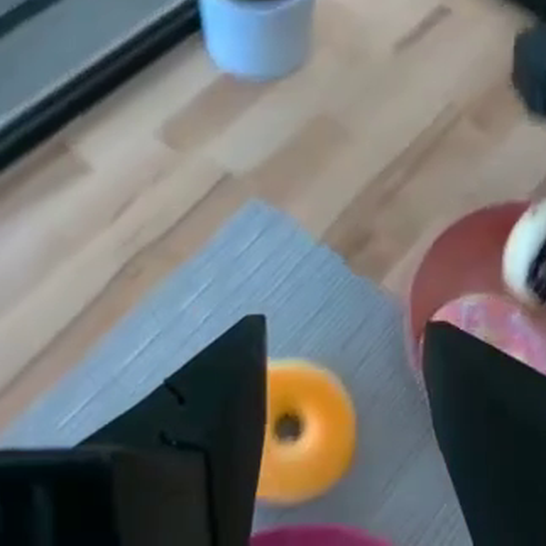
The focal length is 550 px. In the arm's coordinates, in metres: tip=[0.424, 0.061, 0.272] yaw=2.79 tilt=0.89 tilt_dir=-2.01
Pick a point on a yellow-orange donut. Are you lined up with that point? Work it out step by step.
Yellow-orange donut: at (298, 428)
Where the gripper would land, going straight down: (274, 487)
Error right in the picture ≈ 0.013 m
Error up in the picture ≈ 0.034 m
Picture right, in the arm's axes = (cos(yaw), sin(yaw)) = (cos(2.79), sin(2.79)) = (-0.939, 0.344)
Picture up, in the arm's axes = (-sin(yaw), cos(yaw)) = (-0.344, -0.939)
Move = error right · picture right + error up · picture up = 0.013 · (-0.939, 0.344) + 0.034 · (-0.344, -0.939) = (-0.024, -0.027) m
Goal = tip + move = (0.424, 0.061) + (-0.024, -0.027) = (0.400, 0.034) m
Length of the move = √((-0.024)² + (-0.027)²) = 0.036 m
Lined up (within 0.02 m)? 0.036 ≥ 0.02, so no
